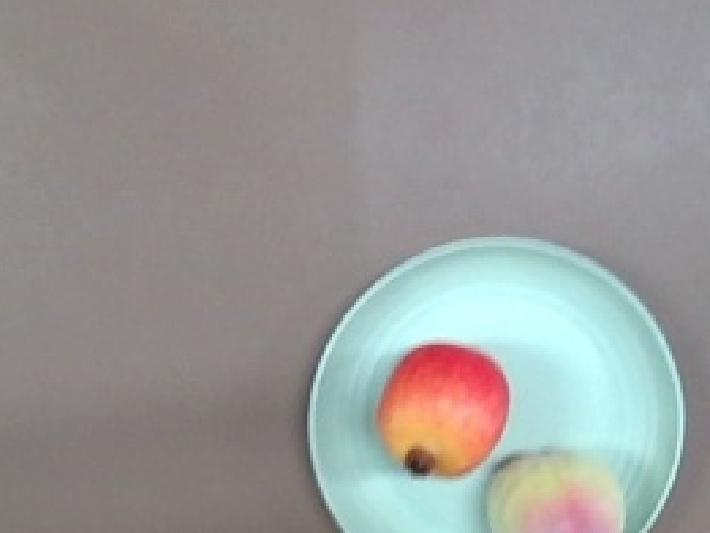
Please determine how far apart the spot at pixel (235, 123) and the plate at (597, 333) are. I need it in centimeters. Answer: Estimated: 25.2 cm.
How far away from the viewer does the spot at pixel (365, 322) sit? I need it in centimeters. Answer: 64.1 cm or so.
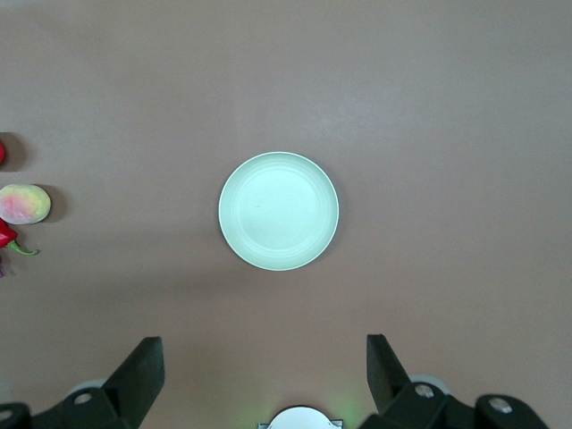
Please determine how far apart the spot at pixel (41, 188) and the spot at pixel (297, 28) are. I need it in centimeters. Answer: Estimated: 57.1 cm.
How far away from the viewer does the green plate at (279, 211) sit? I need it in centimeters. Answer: 66.8 cm or so.
